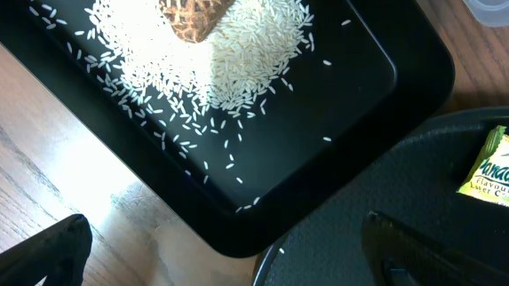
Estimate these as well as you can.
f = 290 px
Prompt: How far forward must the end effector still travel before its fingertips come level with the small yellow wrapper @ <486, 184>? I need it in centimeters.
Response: That'd be 10.6cm.

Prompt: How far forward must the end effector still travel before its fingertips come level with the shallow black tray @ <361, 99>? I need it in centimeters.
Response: That'd be 12.8cm.

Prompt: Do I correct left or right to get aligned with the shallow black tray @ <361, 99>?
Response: That's right.

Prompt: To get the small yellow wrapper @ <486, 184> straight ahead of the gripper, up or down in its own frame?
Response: Move down.

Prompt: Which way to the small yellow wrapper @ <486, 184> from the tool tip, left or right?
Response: Right, I think.

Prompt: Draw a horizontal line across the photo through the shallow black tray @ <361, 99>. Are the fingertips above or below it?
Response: The fingertips appear below the shallow black tray @ <361, 99> in the photo.

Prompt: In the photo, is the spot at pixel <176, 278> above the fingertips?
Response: No.

